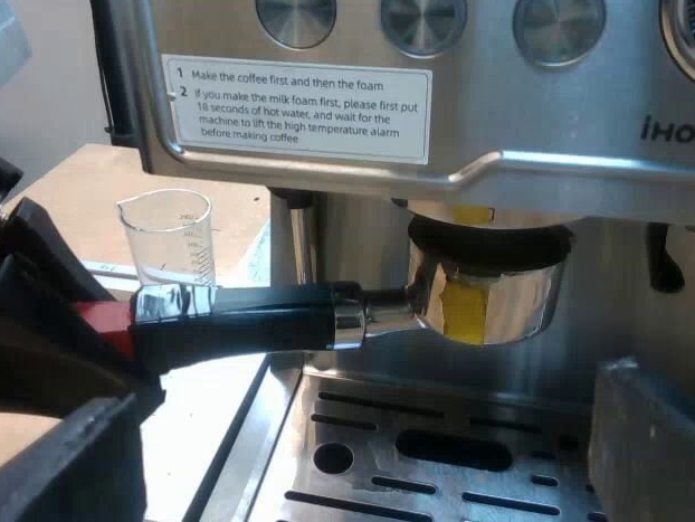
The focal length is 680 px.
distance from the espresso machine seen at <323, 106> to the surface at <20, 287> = 4.5 inches.
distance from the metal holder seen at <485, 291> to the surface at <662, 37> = 4.4 inches.
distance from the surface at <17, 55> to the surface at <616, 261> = 9.7 inches.
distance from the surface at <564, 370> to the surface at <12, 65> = 10.8 inches.
